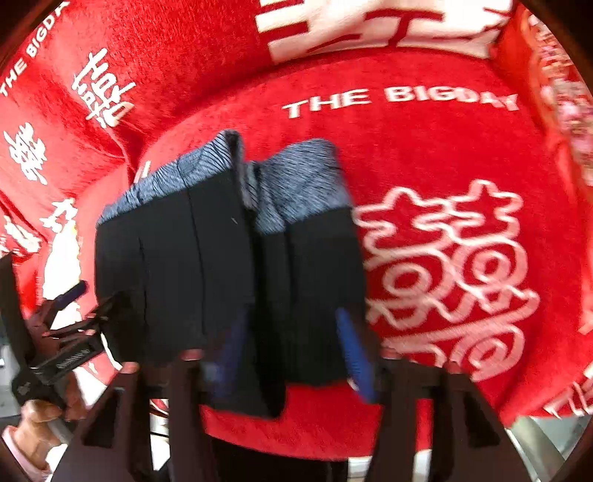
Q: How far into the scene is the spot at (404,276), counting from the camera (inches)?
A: The camera is 7 inches from the spot at (404,276).
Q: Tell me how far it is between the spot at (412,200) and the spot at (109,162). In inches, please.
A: Roughly 23 inches.
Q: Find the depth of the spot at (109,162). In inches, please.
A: I'd say 14 inches.
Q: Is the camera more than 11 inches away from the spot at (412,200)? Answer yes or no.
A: No.
